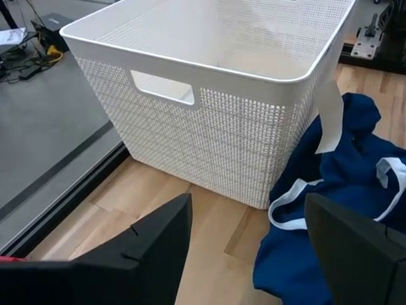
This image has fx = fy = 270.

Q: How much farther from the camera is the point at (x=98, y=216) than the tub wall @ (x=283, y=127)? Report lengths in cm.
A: 15.6cm
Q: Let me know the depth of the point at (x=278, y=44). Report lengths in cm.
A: 55.6cm
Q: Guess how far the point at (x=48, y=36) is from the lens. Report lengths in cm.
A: 299.1cm
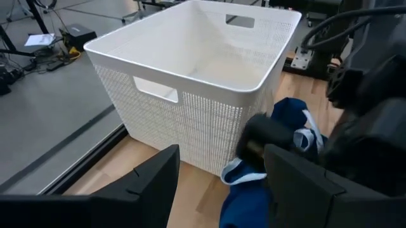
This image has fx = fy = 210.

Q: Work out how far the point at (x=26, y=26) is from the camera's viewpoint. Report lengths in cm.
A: 336.2cm
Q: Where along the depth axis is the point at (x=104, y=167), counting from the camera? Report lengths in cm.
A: 41.5cm
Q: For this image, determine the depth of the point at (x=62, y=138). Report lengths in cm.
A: 185.2cm
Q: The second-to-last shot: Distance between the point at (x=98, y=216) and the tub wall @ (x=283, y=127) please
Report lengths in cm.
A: 29.8cm
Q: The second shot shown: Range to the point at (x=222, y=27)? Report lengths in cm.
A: 56.7cm
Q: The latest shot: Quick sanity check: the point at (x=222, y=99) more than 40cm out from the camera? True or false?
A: false
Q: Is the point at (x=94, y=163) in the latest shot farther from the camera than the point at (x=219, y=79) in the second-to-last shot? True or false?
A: true
